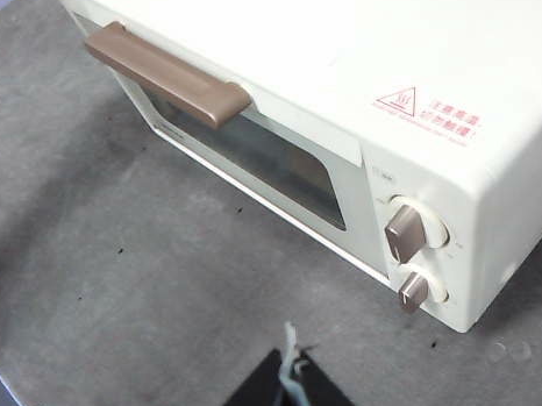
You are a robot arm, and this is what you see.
How much is the width of the handle at pixel (212, 99), in mm?
25 mm
